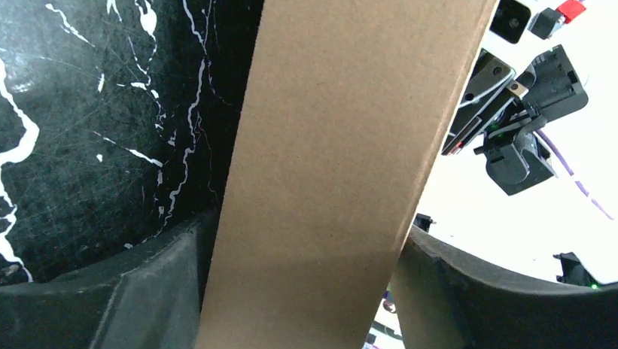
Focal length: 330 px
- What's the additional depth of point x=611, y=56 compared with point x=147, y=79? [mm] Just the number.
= 479
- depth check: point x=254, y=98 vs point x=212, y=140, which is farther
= point x=212, y=140
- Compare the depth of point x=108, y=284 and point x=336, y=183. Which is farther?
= point x=336, y=183
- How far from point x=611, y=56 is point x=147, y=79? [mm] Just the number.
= 779
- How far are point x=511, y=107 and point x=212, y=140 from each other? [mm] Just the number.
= 375
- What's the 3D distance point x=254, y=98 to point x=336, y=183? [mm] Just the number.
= 33
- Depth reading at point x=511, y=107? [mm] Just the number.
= 384
